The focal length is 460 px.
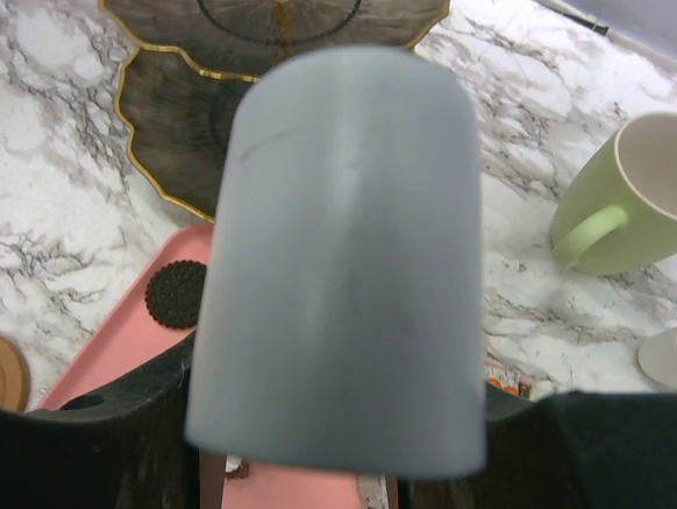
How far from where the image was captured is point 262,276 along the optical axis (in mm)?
85

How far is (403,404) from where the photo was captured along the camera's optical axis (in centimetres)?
7.3

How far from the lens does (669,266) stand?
0.354 meters

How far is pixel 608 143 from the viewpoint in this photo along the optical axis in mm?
278

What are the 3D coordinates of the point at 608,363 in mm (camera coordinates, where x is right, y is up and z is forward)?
(188, -76, 318)

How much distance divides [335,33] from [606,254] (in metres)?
0.223

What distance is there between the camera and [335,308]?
3.07 inches

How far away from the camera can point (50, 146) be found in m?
0.357

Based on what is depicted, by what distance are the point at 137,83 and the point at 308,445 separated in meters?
0.356

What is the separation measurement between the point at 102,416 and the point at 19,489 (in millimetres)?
17

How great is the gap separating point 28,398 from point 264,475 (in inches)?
6.12

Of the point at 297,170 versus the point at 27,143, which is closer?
the point at 297,170

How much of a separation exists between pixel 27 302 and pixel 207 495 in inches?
10.77

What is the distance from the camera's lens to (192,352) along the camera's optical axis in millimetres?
104

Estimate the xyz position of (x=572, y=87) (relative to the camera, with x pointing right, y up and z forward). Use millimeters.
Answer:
(219, 156, 428)

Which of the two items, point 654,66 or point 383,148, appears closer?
point 383,148

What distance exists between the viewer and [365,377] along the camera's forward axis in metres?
0.074

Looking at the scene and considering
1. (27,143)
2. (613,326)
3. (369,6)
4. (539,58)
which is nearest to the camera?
(369,6)

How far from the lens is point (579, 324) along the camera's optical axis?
0.328 meters

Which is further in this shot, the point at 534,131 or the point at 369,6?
the point at 534,131

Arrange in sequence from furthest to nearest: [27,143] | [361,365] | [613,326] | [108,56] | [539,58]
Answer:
1. [539,58]
2. [108,56]
3. [27,143]
4. [613,326]
5. [361,365]

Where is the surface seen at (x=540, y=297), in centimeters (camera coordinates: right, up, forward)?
(14.7, -3.1, 33.5)
